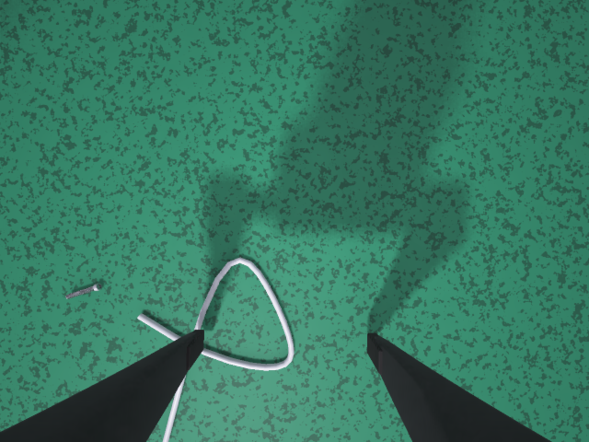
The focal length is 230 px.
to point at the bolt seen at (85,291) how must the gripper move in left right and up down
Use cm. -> 12.5 left and 2.8 up
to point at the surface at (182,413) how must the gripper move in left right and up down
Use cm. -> 6.6 left and 5.0 down
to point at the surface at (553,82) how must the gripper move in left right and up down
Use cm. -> 17.4 right and 16.2 up
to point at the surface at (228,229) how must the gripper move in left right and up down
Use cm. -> 3.7 left and 6.6 up
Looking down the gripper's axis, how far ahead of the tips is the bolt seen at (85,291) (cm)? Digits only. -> 0.6
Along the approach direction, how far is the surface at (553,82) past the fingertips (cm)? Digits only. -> 1.0
